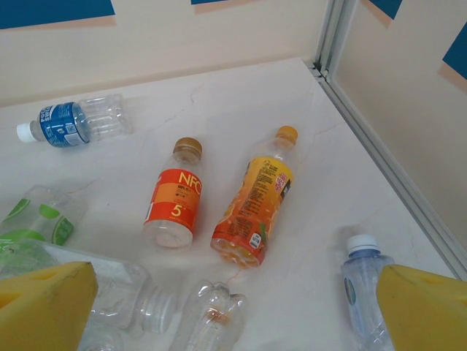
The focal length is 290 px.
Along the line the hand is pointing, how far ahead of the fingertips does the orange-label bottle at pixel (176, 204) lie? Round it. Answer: 21 cm from the fingertips.
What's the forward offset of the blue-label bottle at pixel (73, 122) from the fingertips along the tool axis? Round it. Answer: 34 cm in the pointing direction.
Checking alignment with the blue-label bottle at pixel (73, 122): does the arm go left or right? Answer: From what I can see, left.
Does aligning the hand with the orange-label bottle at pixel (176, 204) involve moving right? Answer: no
